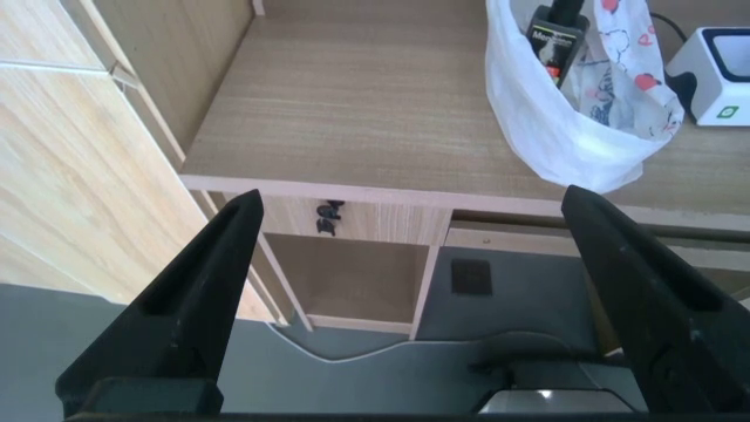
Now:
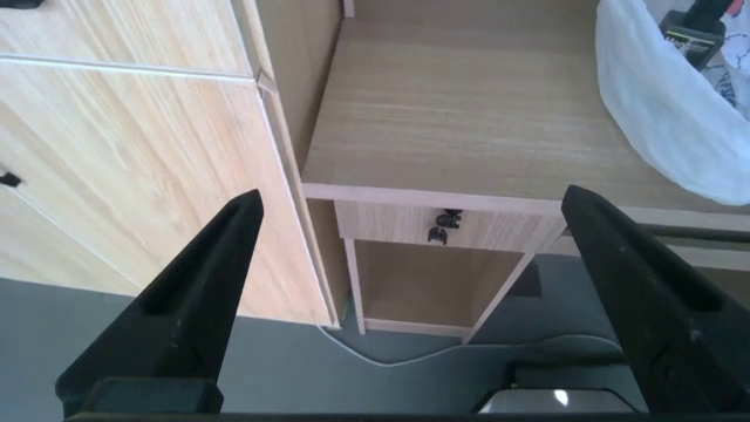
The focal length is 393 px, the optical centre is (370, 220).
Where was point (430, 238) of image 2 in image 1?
[320, 230]
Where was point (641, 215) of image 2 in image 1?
[502, 204]
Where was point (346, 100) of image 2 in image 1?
[238, 95]
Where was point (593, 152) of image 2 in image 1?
[469, 144]
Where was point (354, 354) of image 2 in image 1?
[300, 350]
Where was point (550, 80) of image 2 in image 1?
[443, 75]
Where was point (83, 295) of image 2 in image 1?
[37, 293]
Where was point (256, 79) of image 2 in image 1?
[109, 71]
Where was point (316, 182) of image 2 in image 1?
[192, 173]
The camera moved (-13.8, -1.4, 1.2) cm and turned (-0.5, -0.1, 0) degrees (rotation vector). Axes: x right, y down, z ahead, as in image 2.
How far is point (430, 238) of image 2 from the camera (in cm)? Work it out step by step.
Match in image 1: (320, 230)
Lens distortion: small
Corrected for the turn = (320, 230) rotated by (0.5, 0.1, 0) degrees = (321, 227)
Disparity in x = 321 − 430 = -109 px
Pixels from centre = 321 − 370 = -49 px
Depth = (focal length × move right − pixels from centre × move ahead) / disparity = (393 × (-13.8) − (-49) × 1.2) / (-109) = (-5423.4 − (-58.8)) / (-109) = -5364.6 / (-109) = 49.2 cm
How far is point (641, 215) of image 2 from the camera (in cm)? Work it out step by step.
Match in image 1: (502, 204)
Lens distortion: small
Corrected for the turn = (502, 204) rotated by (0.5, 0.1, 0) degrees = (503, 201)
Disparity in x = 503 − 641 = -138 px
Pixels from centre = 503 − 370 = 133 px
Depth = (focal length × move right − pixels from centre × move ahead) / disparity = (393 × (-13.8) − 133 × 1.2) / (-138) = (-5423.4 − 159.6) / (-138) = -5583 / (-138) = 40.5 cm
